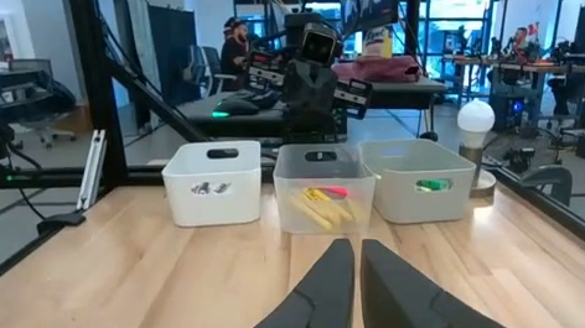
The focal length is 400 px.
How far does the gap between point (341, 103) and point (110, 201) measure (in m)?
0.421

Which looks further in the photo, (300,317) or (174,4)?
(174,4)

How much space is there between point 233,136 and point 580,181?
315.6cm

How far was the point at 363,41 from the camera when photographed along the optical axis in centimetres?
136.1

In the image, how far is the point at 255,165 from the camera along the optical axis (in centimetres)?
72.9

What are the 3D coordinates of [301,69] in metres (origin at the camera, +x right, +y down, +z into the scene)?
(0.014, -0.128, 0.559)

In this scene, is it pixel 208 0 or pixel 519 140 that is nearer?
pixel 519 140

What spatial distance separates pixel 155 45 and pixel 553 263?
531.9cm

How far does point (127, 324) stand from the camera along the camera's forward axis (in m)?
0.379

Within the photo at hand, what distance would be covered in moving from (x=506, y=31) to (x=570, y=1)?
716mm

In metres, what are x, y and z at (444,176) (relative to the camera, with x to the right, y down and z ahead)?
(0.212, 0.017, 0.548)

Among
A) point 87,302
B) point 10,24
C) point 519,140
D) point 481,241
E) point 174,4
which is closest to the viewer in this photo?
point 87,302

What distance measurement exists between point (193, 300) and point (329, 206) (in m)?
0.212

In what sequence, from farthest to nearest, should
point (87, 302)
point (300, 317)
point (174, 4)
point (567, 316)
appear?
1. point (174, 4)
2. point (87, 302)
3. point (567, 316)
4. point (300, 317)

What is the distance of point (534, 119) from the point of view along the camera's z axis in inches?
157.48

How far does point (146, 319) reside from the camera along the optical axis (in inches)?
15.10

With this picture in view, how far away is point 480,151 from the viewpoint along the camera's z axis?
0.662m

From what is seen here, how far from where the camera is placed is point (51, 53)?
4.934 meters

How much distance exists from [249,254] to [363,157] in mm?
303

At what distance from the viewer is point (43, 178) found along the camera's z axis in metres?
0.778

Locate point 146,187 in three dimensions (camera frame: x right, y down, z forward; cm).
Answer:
(-26.6, 4.4, 75.7)

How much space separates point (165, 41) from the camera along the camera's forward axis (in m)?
5.194

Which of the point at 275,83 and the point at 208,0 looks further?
the point at 208,0
